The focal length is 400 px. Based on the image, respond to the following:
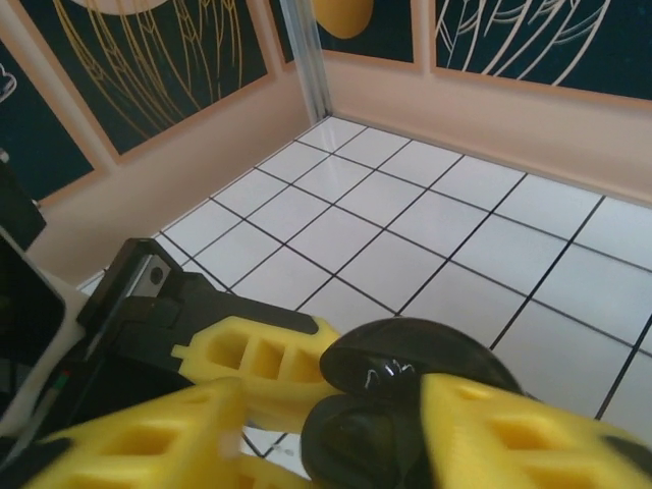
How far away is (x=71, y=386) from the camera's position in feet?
0.339

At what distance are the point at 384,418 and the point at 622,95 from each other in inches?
21.18

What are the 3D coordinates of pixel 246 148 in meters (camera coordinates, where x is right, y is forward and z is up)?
(-0.154, 0.779, 0.195)

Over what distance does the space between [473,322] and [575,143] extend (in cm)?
29.9

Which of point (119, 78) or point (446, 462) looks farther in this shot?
point (119, 78)

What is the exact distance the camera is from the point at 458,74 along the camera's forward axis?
594mm

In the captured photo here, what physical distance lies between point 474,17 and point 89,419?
1.995ft

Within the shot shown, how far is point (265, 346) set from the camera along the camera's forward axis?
111 mm

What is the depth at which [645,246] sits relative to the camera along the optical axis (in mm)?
444

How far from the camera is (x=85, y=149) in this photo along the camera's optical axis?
1.944ft

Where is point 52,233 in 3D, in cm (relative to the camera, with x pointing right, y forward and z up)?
(-41.4, 60.3, 2.3)

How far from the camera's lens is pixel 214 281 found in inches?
21.52

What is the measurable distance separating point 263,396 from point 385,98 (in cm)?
70.7

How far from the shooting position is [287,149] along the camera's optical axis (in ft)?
2.475

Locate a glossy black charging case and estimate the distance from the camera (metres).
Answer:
(409, 362), 0.089 metres

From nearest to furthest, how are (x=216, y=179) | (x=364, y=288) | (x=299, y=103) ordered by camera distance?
(x=364, y=288)
(x=216, y=179)
(x=299, y=103)

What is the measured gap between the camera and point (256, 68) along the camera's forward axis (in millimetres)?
734

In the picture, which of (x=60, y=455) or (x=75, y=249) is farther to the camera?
(x=75, y=249)
